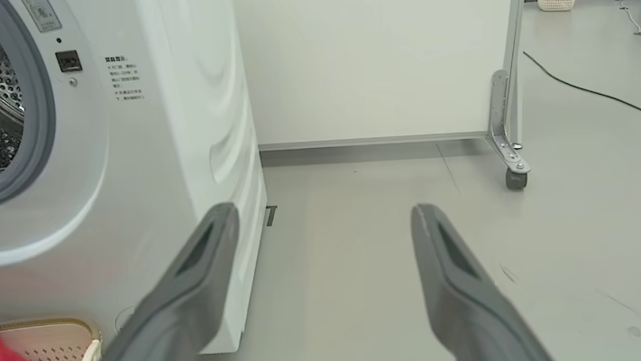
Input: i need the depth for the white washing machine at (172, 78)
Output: 48.3 centimeters
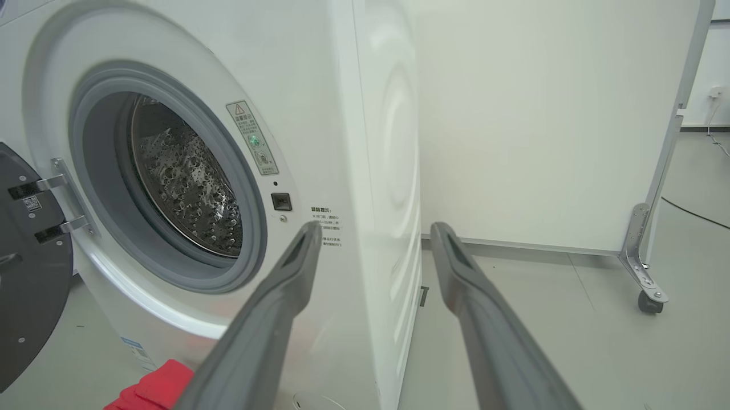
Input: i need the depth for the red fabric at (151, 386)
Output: 46.6 centimeters
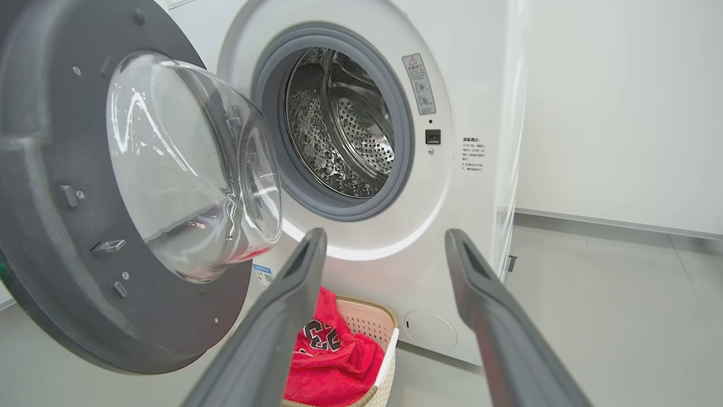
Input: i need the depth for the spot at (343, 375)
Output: 53.7 centimeters
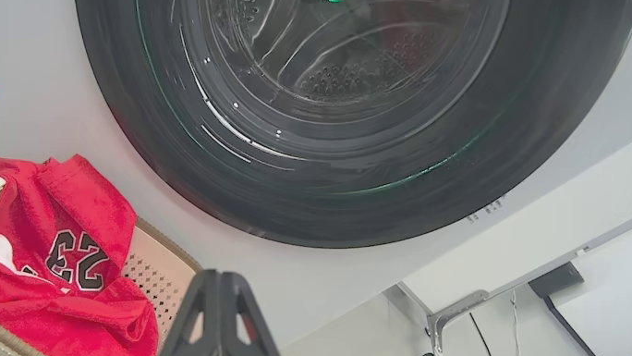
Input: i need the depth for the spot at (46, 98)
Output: 49.0 centimeters
